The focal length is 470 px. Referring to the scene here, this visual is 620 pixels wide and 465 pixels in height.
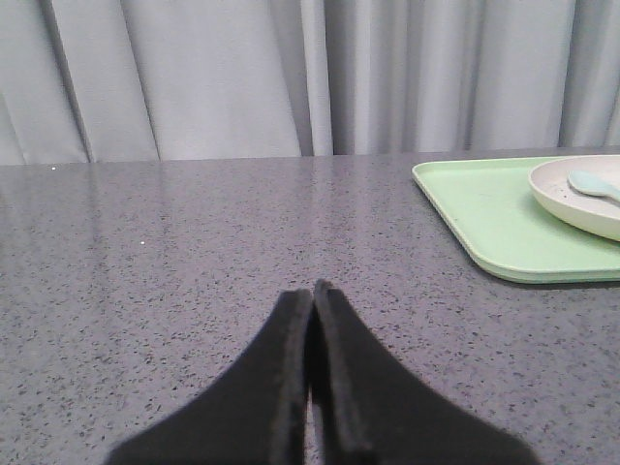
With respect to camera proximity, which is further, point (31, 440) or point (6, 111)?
point (6, 111)

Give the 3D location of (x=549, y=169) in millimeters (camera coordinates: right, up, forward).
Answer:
(234, 41, 469)

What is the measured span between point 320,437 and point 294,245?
11.43 inches

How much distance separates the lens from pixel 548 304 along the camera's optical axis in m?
0.29

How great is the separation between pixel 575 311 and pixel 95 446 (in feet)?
0.86

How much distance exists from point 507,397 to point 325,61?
19.37 inches

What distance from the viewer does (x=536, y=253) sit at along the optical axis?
34.9cm

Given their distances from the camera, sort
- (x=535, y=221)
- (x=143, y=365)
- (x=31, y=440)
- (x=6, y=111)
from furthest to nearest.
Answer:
(x=6, y=111) > (x=535, y=221) > (x=143, y=365) > (x=31, y=440)

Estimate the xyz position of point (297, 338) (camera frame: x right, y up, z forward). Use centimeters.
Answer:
(-0.2, -2.5, 9.2)

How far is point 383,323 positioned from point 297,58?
1.453 feet

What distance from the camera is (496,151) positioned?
0.65m

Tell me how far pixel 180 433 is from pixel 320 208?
15.71 inches

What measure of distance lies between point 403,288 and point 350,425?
255 mm

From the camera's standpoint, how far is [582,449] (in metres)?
0.19

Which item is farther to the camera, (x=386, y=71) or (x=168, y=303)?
(x=386, y=71)

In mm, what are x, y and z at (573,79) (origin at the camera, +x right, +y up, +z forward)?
(351, 175, 639)

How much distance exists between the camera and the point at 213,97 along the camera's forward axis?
0.63m

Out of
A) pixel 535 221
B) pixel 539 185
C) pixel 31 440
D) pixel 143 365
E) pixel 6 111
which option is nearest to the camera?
pixel 31 440

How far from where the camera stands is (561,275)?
300 millimetres

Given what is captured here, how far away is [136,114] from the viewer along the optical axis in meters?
0.63

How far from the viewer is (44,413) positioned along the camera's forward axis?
8.74 inches

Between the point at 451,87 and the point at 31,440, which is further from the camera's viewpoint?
the point at 451,87

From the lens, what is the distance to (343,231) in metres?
0.41
